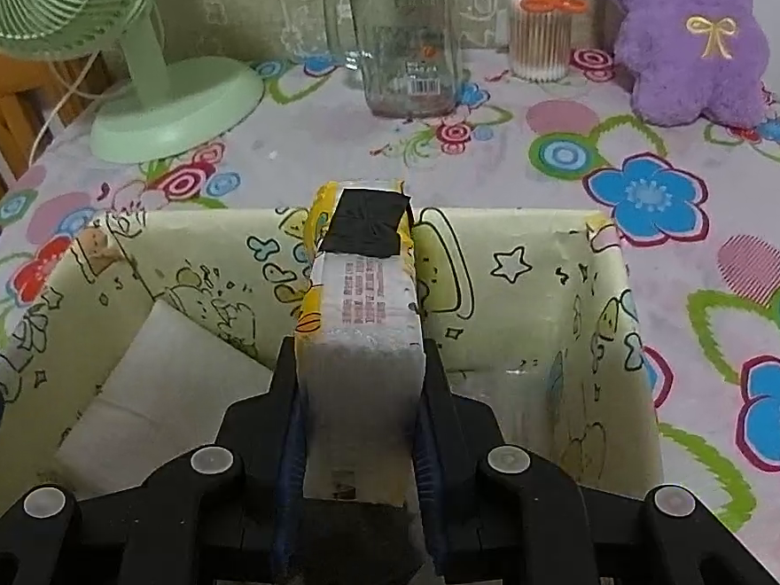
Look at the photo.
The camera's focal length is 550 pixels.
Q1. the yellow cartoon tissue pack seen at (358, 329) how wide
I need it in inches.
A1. The width across the yellow cartoon tissue pack seen at (358, 329) works out to 0.9 in.

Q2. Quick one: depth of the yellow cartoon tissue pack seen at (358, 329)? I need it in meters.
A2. From the viewpoint of this photo, the yellow cartoon tissue pack seen at (358, 329) is 0.094 m away.

